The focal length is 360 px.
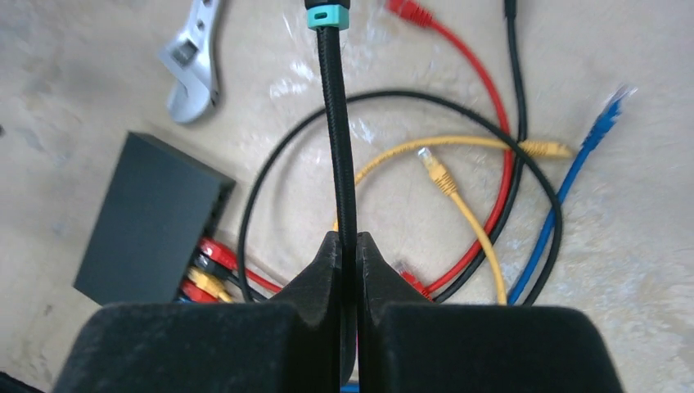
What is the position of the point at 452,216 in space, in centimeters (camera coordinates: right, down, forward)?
(7.7, 1.2, 27.4)

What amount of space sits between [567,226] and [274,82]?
25.5 centimetres

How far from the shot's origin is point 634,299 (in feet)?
0.83

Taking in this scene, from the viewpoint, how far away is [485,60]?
0.26 metres

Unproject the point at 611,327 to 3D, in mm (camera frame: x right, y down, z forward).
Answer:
(189, 92, 257)

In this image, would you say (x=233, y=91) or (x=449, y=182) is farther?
(x=233, y=91)

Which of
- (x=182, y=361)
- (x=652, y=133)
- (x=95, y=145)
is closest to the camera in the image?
(x=182, y=361)

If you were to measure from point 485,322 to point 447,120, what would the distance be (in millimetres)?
255

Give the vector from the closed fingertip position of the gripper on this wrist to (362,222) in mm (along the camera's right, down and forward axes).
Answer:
(9, -9, 142)

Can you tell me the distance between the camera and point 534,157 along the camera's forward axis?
0.26 m

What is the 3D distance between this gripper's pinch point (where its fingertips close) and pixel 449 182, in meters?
0.14

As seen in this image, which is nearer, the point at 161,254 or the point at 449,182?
the point at 449,182

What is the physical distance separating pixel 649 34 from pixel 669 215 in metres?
0.12

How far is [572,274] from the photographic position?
0.26 metres

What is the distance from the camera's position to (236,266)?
0.30 metres

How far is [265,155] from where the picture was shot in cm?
30.3

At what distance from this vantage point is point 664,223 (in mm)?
245

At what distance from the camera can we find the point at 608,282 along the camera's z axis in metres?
0.26

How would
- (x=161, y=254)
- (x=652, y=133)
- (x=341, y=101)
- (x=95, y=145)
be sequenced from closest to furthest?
(x=341, y=101), (x=652, y=133), (x=161, y=254), (x=95, y=145)

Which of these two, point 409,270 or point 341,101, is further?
point 409,270

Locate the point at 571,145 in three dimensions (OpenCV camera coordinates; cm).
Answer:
(15.7, -4.0, 25.3)

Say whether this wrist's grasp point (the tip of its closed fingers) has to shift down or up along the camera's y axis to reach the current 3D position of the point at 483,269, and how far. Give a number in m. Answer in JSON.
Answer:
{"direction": "down", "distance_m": 0.026}

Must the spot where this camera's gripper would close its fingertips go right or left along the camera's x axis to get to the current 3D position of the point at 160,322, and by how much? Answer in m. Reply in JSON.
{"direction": "left", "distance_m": 0.016}

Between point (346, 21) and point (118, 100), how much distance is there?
1.034 feet

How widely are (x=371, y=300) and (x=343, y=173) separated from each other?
4.9 cm

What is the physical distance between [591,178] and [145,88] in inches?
14.89

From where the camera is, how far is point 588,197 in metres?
0.25
